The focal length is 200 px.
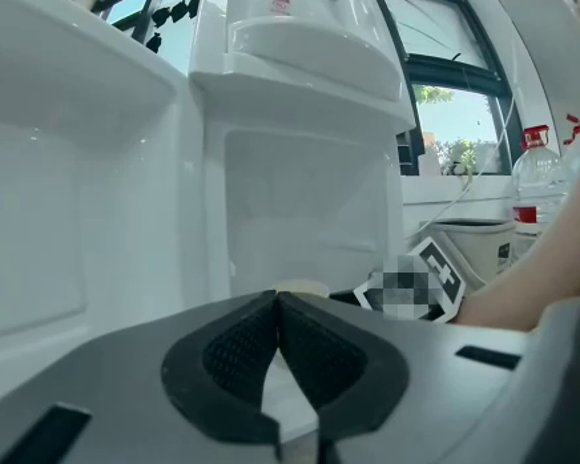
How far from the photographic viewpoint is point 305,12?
0.567 feet

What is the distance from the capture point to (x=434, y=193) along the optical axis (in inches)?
24.30

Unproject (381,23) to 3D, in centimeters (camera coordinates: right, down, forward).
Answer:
(17.2, -34.8, 21.7)

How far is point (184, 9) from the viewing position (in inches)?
30.66

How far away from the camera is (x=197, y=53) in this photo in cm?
11.1

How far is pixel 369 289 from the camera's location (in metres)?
0.196

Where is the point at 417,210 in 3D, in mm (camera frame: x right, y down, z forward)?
(423, -56, 616)

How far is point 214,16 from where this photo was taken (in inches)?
4.41

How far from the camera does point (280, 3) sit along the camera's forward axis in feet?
0.510

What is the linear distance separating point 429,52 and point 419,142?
2.212 ft

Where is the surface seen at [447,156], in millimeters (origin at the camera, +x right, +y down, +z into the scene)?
(895, -379, 923)

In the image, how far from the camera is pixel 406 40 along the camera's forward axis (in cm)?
78.1

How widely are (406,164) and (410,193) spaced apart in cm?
25.9

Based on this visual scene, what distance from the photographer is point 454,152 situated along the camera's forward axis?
0.919m
